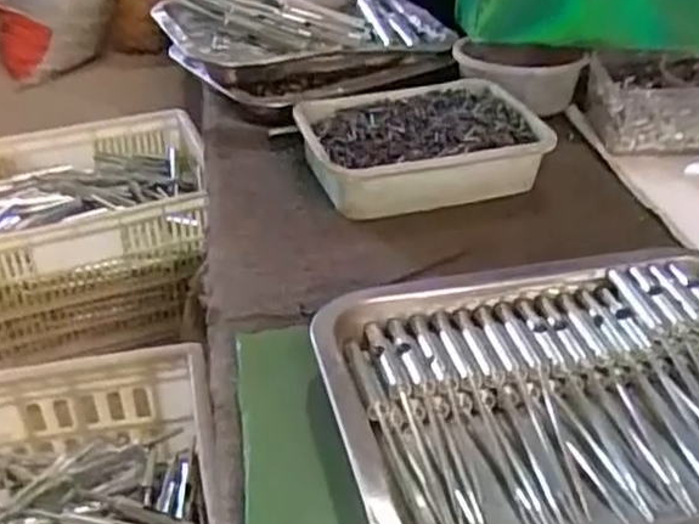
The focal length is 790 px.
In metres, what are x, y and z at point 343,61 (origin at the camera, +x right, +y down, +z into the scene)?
(-0.005, -0.177, 0.699)

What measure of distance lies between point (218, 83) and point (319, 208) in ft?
0.523

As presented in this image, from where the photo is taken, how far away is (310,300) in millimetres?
487

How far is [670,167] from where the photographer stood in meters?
0.627

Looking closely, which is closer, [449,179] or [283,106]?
[449,179]

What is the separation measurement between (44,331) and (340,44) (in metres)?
0.679

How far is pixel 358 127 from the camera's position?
23.03 inches

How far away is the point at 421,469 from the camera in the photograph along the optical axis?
1.245 ft

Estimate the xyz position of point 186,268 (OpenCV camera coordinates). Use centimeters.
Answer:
(-25.0, 0.9, 121.5)

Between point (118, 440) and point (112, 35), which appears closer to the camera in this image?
point (118, 440)

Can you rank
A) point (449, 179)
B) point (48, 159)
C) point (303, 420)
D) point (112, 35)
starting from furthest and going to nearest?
1. point (112, 35)
2. point (48, 159)
3. point (449, 179)
4. point (303, 420)

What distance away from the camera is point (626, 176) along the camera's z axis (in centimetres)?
62.1

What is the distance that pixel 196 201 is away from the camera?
3.811 feet

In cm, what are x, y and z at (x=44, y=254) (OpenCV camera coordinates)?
(-42.6, -1.0, 109.9)

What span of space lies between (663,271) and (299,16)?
1.443 feet

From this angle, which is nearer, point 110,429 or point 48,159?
point 110,429

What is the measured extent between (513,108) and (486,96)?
25 mm

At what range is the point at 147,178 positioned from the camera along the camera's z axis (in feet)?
4.285

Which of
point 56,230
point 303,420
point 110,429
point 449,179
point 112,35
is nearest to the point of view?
point 303,420

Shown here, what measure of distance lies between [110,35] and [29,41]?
208mm

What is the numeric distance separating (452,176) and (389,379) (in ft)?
0.674

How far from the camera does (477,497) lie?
0.371 m

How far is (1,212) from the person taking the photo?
1219mm
